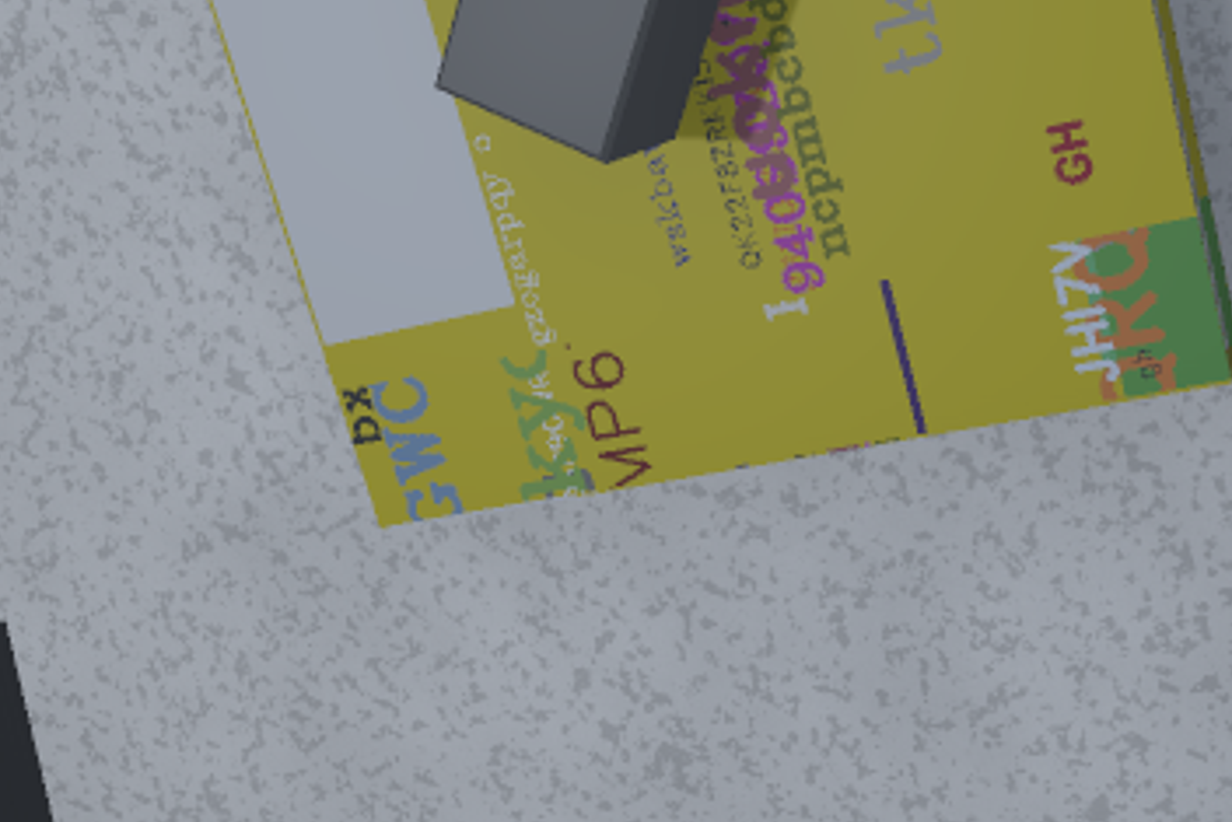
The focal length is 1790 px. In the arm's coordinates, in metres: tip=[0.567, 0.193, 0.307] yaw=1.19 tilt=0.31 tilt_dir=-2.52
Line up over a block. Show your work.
Block: at (579, 26)
Where the gripper would land: (1213, 180)
Offset right in the image: about -0.100 m
Offset up in the image: about 0.028 m
Image right, in the arm's axes = (cos(yaw), sin(yaw)) = (cos(1.19), sin(1.19)) = (0.372, 0.928)
Image up, in the arm's axes = (-sin(yaw), cos(yaw)) = (-0.928, 0.372)
Move = offset right * image right + offset up * image up = -0.100 * (0.372, 0.928) + 0.028 * (-0.928, 0.372) = (-0.063, -0.082) m
Target = tip + move = (0.567, 0.193) + (-0.063, -0.082) = (0.504, 0.111) m
Distance to move = sqrt((-0.063)^2 + (-0.082)^2) = 0.103 m
Already lined up (within 0.02 m)? 0.103 >= 0.02, so no
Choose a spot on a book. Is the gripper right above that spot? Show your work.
Book: at (824, 155)
Where the gripper would land: (1213, 180)
Offset right in the image: about -0.068 m
Offset up in the image: about 0.004 m
Image right, in the arm's axes = (cos(yaw), sin(yaw)) = (cos(1.19), sin(1.19)) = (0.372, 0.928)
Image up, in the arm's axes = (-sin(yaw), cos(yaw)) = (-0.928, 0.372)
Move = offset right * image right + offset up * image up = -0.068 * (0.372, 0.928) + 0.004 * (-0.928, 0.372) = (-0.029, -0.062) m
Target = tip + move = (0.567, 0.193) + (-0.029, -0.062) = (0.538, 0.131) m
Distance to move = sqrt((-0.029)^2 + (-0.062)^2) = 0.068 m
Lined up (within 0.02 m)? 0.068 >= 0.02, so no
